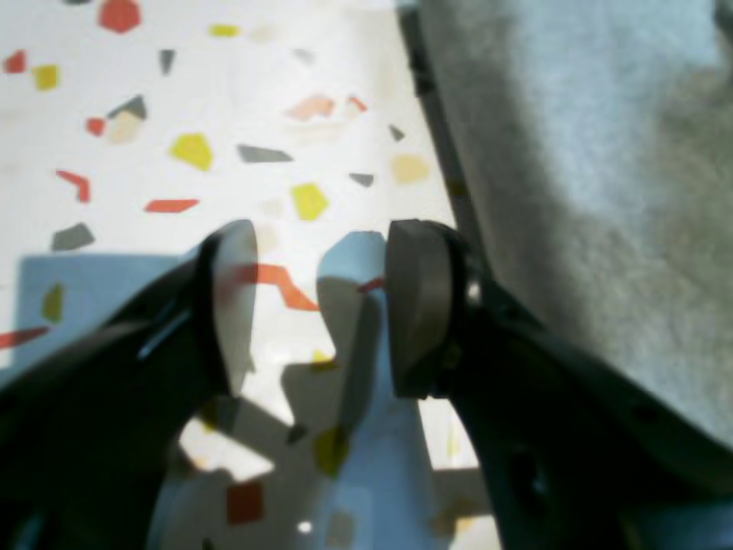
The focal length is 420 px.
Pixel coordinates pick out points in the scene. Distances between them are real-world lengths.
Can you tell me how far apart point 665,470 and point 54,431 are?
0.076 metres

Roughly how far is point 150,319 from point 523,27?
140 millimetres

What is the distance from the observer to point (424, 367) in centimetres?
8.9

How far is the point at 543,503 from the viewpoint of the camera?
6.9cm

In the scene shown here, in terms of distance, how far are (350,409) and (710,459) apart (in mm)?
85

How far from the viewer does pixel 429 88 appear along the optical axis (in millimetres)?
151

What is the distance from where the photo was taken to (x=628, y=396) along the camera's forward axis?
6.1cm

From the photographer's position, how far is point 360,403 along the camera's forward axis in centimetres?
12.2

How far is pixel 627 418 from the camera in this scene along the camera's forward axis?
57 millimetres

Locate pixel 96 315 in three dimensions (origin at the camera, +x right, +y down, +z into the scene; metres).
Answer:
(-0.077, 0.011, 0.112)

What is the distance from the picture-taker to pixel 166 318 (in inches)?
2.98

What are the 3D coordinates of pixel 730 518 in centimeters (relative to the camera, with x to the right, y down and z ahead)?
(3.7, 2.5, 4.4)

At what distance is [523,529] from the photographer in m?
0.074

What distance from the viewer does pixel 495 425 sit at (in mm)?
81

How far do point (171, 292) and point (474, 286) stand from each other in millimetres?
61

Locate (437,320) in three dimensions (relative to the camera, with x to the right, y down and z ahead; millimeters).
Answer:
(14, 9, 84)

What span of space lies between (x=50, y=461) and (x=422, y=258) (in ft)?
0.229
